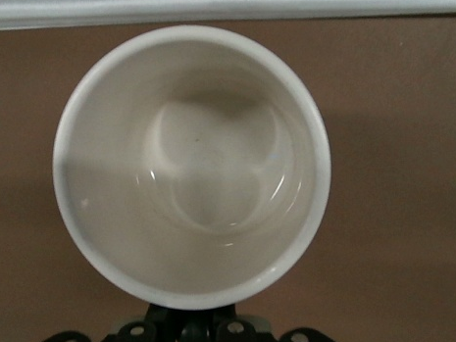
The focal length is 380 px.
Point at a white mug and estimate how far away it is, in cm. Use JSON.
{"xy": [191, 152], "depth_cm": 21.3}
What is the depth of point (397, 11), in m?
0.240
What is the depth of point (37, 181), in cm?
28.0
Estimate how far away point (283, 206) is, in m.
0.195
